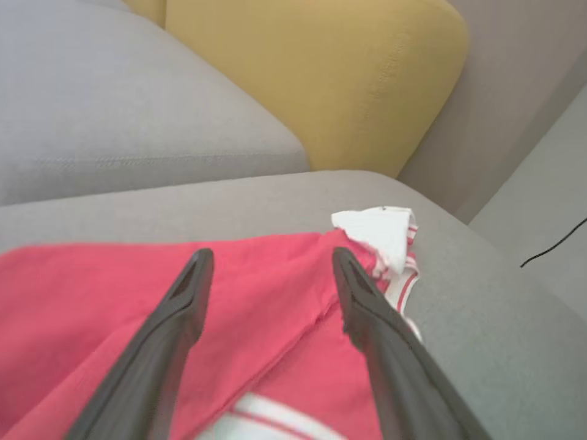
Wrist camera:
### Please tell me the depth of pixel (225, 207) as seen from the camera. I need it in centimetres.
Around 33 centimetres.

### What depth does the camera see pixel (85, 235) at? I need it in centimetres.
Approximately 23 centimetres.

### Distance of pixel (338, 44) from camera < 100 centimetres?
Yes.

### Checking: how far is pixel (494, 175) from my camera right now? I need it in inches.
I'd say 29 inches.

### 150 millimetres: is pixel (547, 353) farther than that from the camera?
Yes.

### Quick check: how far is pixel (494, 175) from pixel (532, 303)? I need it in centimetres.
About 42 centimetres apart.

